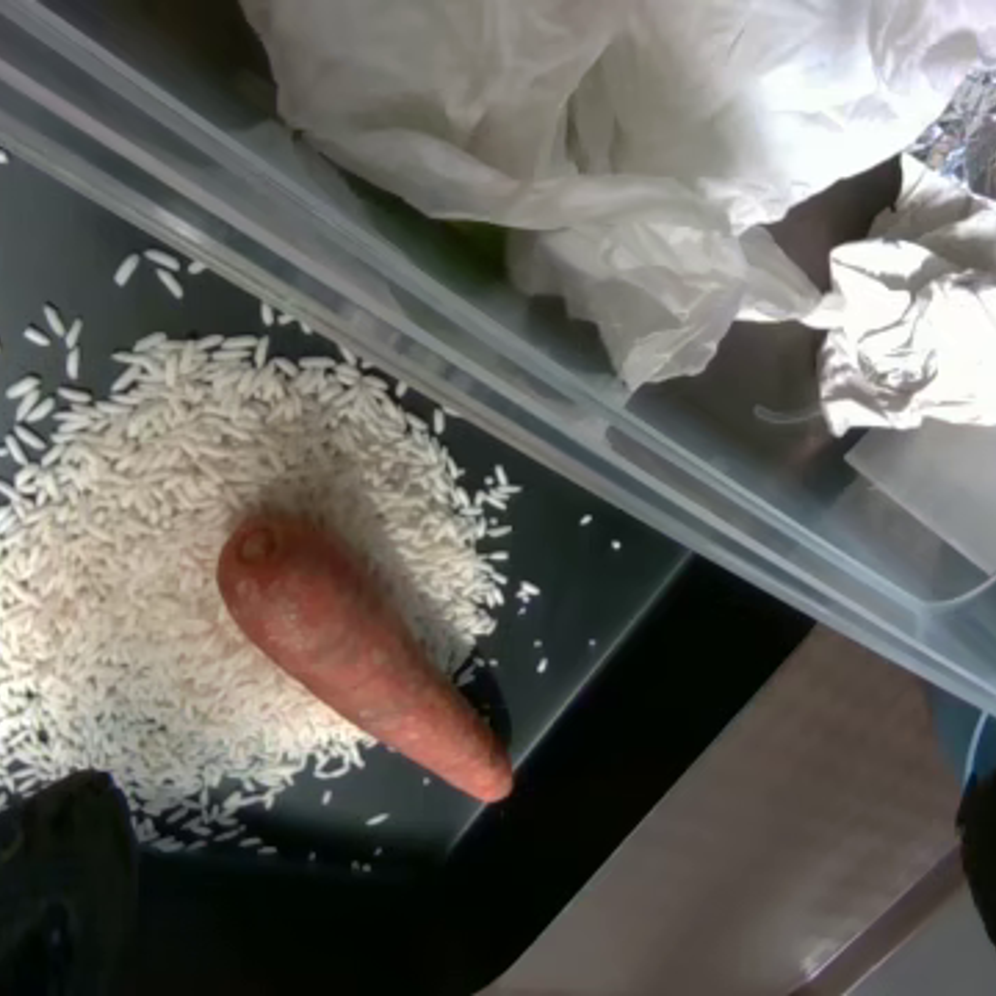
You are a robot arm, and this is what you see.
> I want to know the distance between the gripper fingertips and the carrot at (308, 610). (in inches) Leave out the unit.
3.9
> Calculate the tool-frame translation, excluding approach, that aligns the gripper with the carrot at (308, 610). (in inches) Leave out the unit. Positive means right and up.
[-1.8, -1.1]
